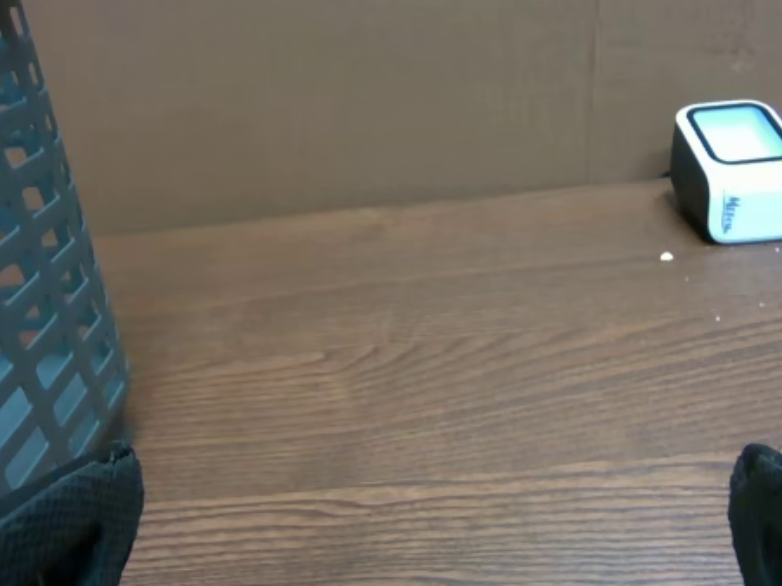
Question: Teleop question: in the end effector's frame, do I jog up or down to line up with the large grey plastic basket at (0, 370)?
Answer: Down

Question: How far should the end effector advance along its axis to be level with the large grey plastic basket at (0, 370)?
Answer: Roughly 4.9 inches

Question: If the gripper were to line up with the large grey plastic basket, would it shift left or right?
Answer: Left

